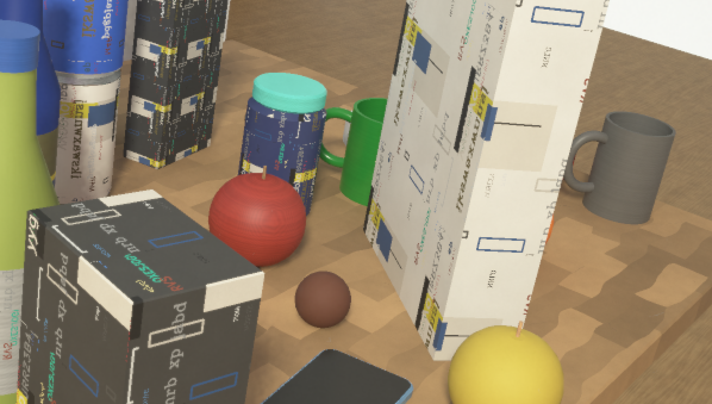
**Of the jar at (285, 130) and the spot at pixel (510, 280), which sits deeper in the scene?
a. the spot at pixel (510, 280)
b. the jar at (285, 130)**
b

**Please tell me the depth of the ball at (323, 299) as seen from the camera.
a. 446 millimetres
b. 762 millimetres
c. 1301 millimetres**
b

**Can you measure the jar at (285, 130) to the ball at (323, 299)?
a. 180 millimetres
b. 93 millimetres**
a

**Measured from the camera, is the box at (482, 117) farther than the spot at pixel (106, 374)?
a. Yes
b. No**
a

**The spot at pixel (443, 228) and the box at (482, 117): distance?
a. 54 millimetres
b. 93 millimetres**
b

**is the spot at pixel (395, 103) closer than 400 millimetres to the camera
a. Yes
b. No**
b

